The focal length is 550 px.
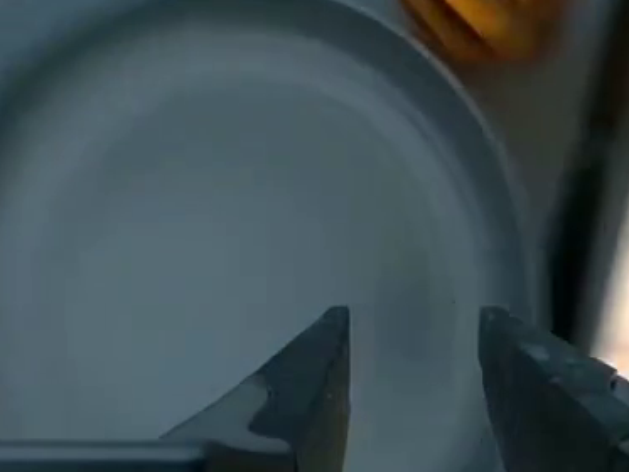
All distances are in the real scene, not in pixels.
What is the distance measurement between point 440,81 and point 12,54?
231 mm

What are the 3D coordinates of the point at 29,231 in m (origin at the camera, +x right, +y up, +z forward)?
(-0.138, 0.002, 0.280)

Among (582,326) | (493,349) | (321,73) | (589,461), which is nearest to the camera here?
(589,461)

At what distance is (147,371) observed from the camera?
10.25 inches

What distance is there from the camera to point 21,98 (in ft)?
0.938

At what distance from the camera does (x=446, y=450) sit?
8.28 inches

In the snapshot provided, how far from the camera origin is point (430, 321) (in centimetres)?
22.0

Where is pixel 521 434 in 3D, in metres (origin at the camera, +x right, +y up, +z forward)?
(0.034, -0.032, 0.085)

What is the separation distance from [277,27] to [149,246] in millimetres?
118

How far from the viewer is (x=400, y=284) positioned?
22.7 centimetres

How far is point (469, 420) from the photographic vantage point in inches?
8.04

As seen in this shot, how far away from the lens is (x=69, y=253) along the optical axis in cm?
27.6

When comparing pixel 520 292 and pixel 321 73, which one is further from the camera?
pixel 321 73

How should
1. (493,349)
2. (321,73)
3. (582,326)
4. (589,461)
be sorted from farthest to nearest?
(321,73) > (582,326) > (493,349) > (589,461)

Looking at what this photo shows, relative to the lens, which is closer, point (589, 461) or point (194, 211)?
point (589, 461)

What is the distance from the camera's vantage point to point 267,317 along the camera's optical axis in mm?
244

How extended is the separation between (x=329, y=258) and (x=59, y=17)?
0.196m

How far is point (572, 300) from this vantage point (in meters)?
0.195

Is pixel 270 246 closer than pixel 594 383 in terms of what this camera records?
No

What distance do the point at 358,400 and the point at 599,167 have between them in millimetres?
133

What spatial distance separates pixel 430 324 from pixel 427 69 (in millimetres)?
105

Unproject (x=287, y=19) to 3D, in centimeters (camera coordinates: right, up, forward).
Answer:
(-1.1, 9.7, 24.6)

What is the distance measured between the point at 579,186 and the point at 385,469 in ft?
0.446
